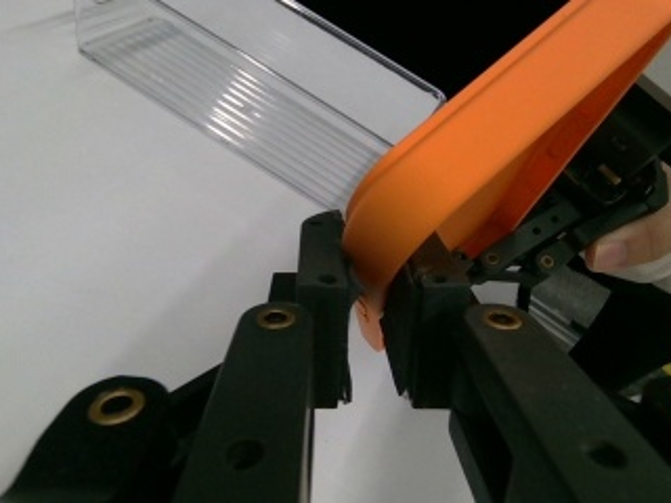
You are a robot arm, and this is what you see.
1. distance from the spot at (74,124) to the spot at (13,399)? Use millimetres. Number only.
181
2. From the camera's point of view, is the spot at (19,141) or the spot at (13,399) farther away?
spot at (19,141)
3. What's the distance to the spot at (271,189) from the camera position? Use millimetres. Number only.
320
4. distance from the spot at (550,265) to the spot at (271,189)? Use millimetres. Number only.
194
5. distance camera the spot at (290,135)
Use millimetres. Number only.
361
